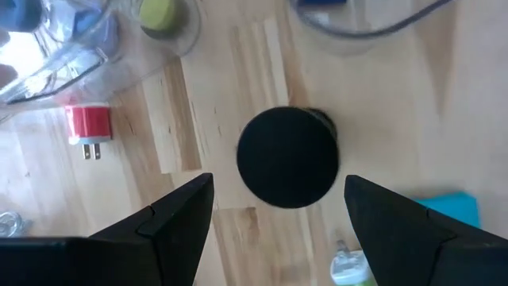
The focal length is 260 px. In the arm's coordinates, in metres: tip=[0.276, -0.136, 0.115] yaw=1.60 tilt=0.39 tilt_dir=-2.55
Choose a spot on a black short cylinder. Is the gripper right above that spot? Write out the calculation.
Black short cylinder: pixel (286, 157)
Where the gripper would land: (281, 187)
Error right in the picture ≈ 0.002 m
Error up in the picture ≈ 0.014 m
Picture right, in the arm's axes = (cos(yaw), sin(yaw)) = (cos(1.60), sin(1.60)) = (-0.029, 1.000)
Picture up, in the arm's axes = (-sin(yaw), cos(yaw)) = (-1.000, -0.029)
Move = error right × picture right + error up × picture up = 0.002 × (-0.029, 1.000) + 0.014 × (-1.000, -0.029) = (-0.014, 0.002) m
New position = tip + move = (0.276, -0.136) + (-0.014, 0.002) = (0.262, -0.134) m
Length of the move = √((-0.014)² + 0.002²) = 0.014 m
Lined up (within 0.02 m)? 0.014 < 0.02, so yes
